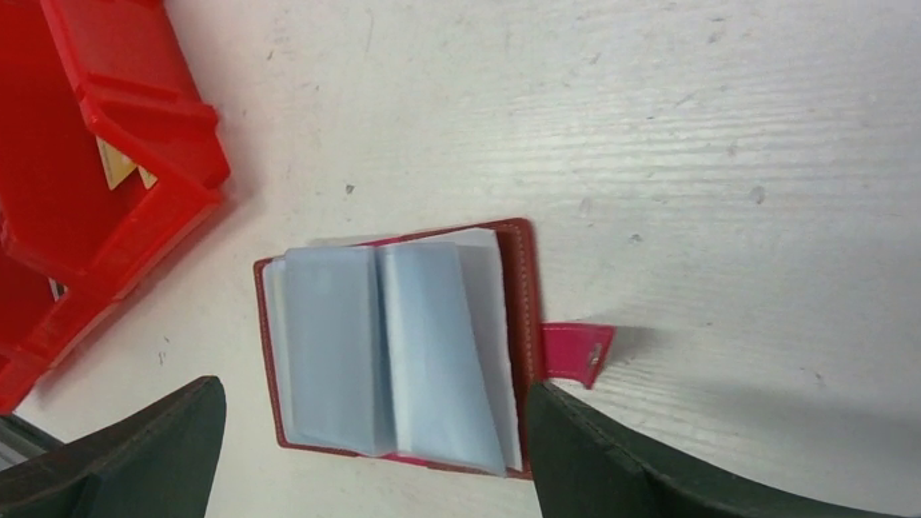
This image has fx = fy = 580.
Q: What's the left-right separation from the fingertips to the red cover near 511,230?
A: Right: 5.3 cm.
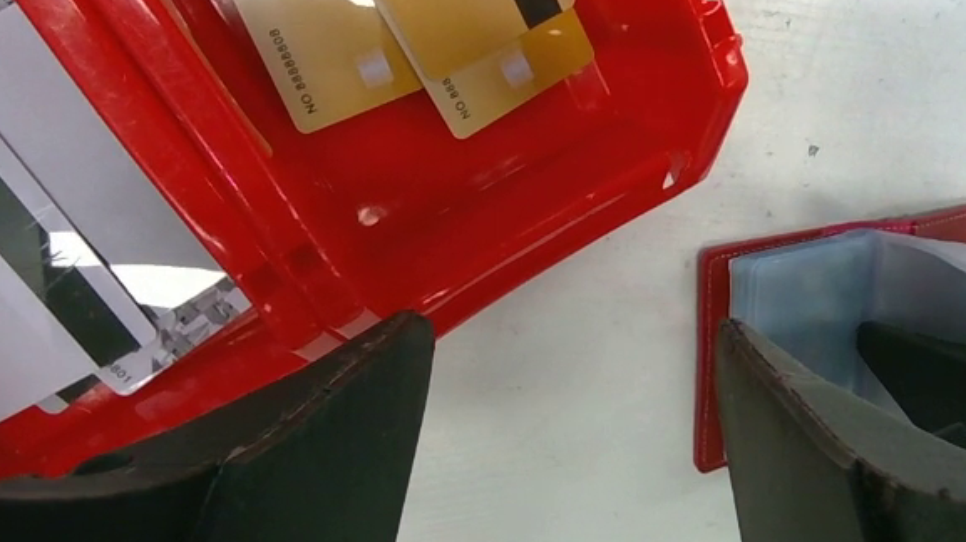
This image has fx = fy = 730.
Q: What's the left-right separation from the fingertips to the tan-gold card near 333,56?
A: Left: 7.1 cm.
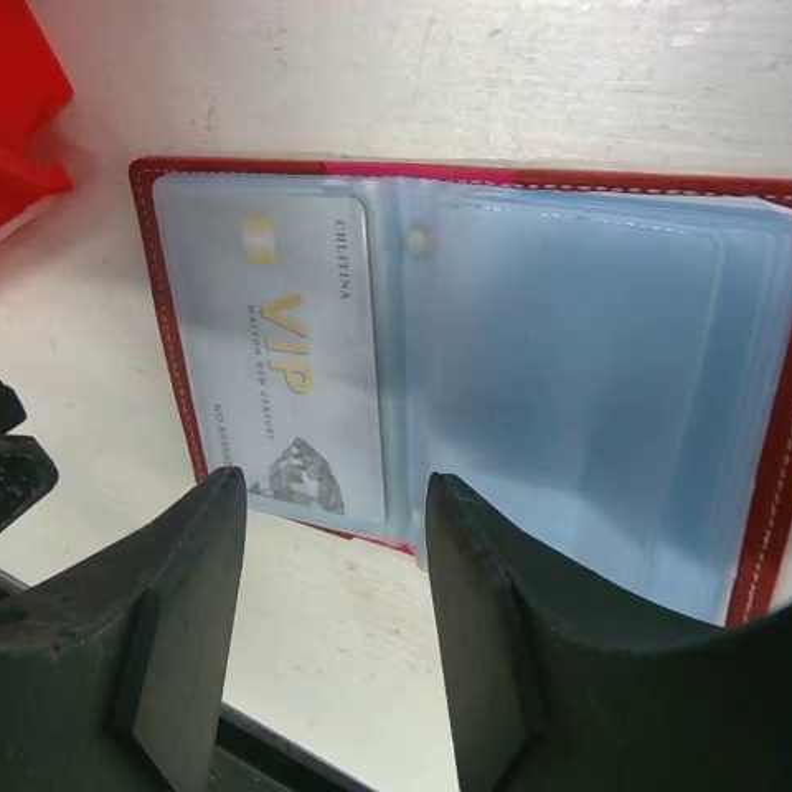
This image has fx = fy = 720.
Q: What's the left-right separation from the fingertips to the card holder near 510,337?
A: Right: 3.7 cm.
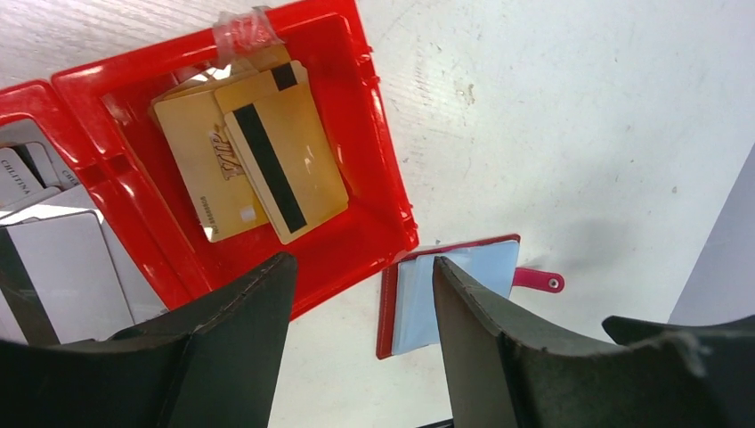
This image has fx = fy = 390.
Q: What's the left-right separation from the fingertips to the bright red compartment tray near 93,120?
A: Left: 9.6 cm.
